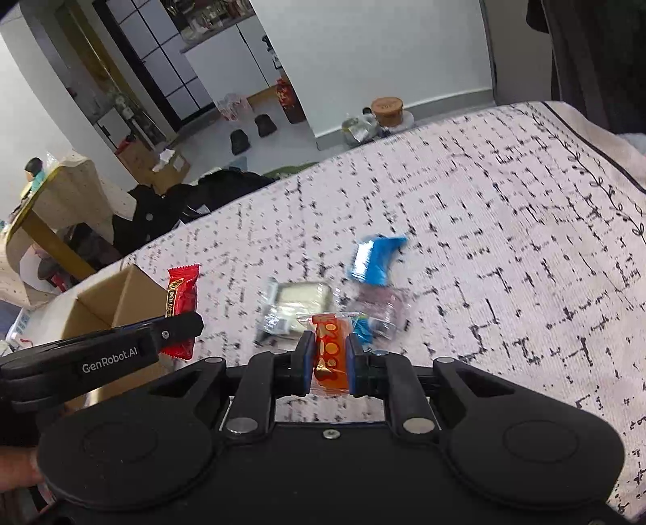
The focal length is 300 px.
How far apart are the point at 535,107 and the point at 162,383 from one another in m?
0.519

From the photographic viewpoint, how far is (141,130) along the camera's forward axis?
93.56 inches

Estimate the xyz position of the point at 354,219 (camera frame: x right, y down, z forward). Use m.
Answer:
(0.026, -0.053, 0.341)

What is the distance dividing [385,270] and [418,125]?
3.993 ft

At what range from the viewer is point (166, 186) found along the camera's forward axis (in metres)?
1.663

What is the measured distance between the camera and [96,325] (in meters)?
0.349

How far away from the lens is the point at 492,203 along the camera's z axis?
0.269m

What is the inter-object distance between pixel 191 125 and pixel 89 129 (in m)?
1.568

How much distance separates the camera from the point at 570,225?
0.221m

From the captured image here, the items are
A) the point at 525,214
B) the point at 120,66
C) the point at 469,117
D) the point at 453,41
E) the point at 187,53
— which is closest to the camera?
the point at 525,214

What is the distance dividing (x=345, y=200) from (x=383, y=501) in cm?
34.8

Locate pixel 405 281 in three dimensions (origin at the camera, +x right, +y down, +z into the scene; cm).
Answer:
(6.7, 1.4, 26.7)

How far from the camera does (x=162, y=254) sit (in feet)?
1.525

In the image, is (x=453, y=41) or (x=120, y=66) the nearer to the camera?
(x=453, y=41)

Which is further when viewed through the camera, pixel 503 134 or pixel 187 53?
pixel 187 53

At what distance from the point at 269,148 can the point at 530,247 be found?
5.222 ft

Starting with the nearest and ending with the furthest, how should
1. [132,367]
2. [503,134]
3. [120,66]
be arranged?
[132,367] → [503,134] → [120,66]

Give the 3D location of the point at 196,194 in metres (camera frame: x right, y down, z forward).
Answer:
(-0.527, -0.281, 1.070)

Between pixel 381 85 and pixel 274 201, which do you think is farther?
pixel 381 85

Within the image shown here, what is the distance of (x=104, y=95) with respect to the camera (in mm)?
1952

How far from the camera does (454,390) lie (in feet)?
0.227

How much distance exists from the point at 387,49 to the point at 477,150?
103.8 centimetres

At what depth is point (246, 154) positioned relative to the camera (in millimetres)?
1652
